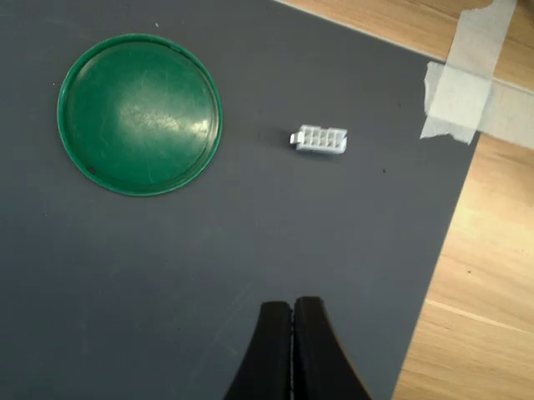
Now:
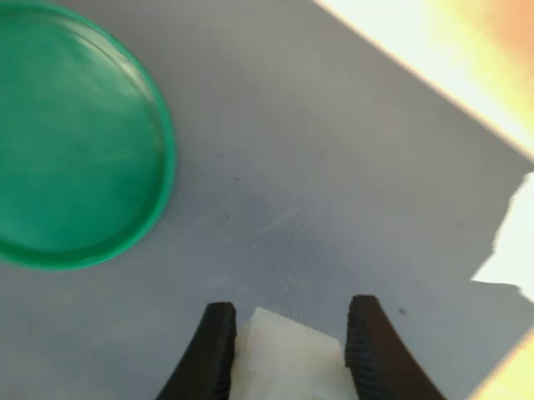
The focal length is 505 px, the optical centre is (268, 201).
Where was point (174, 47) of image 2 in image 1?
[191, 46]
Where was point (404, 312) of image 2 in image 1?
[372, 174]
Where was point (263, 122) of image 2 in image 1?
[251, 76]
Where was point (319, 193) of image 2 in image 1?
[296, 111]
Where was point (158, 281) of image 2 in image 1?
[214, 192]
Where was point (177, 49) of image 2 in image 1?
[192, 47]
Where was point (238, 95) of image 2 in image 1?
[233, 64]
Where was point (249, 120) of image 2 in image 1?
[243, 77]
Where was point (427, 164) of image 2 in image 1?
[353, 77]
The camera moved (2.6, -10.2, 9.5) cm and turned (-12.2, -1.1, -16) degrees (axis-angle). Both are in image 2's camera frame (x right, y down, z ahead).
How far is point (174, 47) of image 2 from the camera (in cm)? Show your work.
In image 1: (191, 46)
Lens distortion: small
Without the rotation = (191, 46) rotated by (12.2, 1.1, 16) degrees = (260, -96)
Disparity in y = -96 - 47 = -143 px
Pixels from centre = -96 - 201 = -297 px
Depth = (focal length * move down - pixels from centre * move ahead) / disparity = (505 * (-10.2) - (-297) * 9.5) / (-143) = (-5151 - (-2821.5)) / (-143) = -2329.5 / (-143) = 16.3 cm
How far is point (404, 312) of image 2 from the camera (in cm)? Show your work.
In image 1: (372, 174)
Lens distortion: small
Without the rotation = (372, 174) rotated by (12.2, 1.1, 16) degrees = (404, 97)
Disparity in y = 97 - 312 = -215 px
Pixels from centre = 97 - 201 = -104 px
Depth = (focal length * move down - pixels from centre * move ahead) / disparity = (505 * (-10.2) - (-104) * 9.5) / (-215) = (-5151 - (-988)) / (-215) = -4163 / (-215) = 19.4 cm
